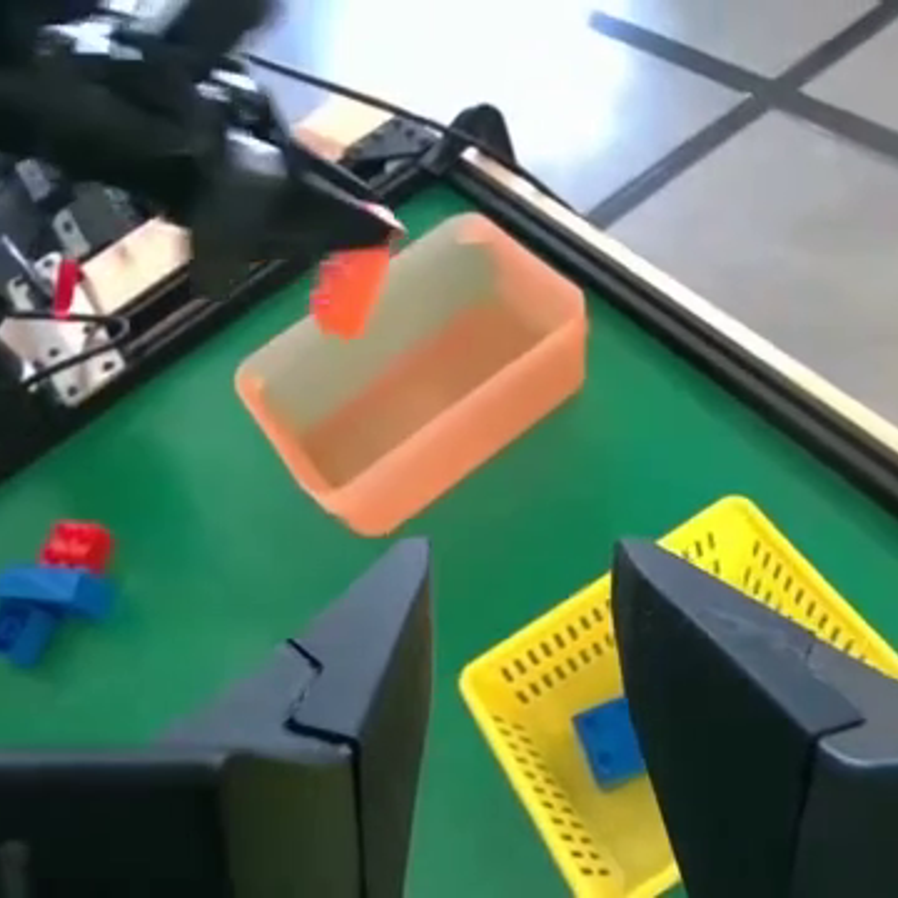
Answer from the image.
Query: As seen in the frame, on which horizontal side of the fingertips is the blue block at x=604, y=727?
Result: right
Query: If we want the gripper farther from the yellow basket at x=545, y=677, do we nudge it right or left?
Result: left
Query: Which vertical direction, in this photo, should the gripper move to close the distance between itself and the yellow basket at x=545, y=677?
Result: down
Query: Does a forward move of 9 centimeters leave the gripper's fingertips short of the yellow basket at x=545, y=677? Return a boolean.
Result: true
